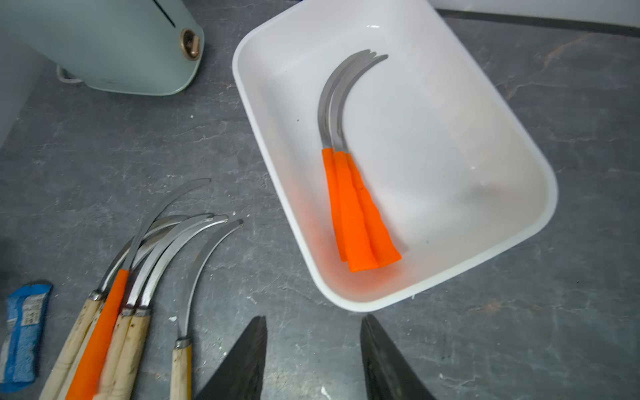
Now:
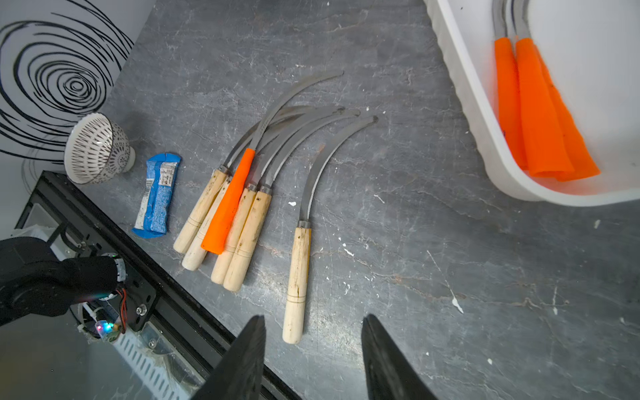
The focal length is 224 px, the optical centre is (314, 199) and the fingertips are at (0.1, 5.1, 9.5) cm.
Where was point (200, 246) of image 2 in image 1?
[66, 397]
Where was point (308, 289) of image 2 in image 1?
out of view
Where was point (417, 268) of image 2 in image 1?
[290, 363]
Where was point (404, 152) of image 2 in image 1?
[268, 251]
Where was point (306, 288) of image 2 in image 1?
out of view
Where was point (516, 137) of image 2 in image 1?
[340, 237]
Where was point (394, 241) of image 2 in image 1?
[268, 340]
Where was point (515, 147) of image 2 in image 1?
[340, 246]
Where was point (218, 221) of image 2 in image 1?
[88, 361]
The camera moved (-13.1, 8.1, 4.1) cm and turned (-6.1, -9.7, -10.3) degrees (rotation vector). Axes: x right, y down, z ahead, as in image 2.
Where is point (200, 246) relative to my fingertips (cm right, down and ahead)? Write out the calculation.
Same point in image 1: (66, 397)
Lens distortion: small
With the camera's turn undone = (66, 397) rotated by (6.1, 9.7, 10.3) degrees = (128, 300)
Parallax in x = 128 − 200 = -72 px
Pixels from centre = 128 − 314 = -186 px
Depth = (focal length × move right − pixels from centre × move ahead) ÷ parallax = (224 × (-13.1) − (-186) × 4.1) ÷ (-72) = (-2934.4 − (-762.6)) ÷ (-72) = -2171.8 ÷ (-72) = 30.2 cm
Right of the camera ≈ -15.3 cm
Down from the camera ≈ 5.9 cm
From the fingertips = (right, down, depth) − fingertips = (-15.3, 5.9, 30.2) − (0.1, 5.1, 9.5) = (-15.4, 0.8, 20.7) cm
Would the fingertips close on that exact spot? no
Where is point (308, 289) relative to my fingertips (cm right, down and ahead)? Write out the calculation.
Same point in image 1: out of view, so can't triangulate
Depth by eye ≈ 29.0 cm
Right of the camera ≈ -0.7 cm
Down from the camera ≈ 10.8 cm
From the fingertips = (right, down, depth) − fingertips = (-0.7, 10.8, 29.0) − (0.1, 5.1, 9.5) = (-0.8, 5.7, 19.5) cm
Would the fingertips close on that exact spot? no
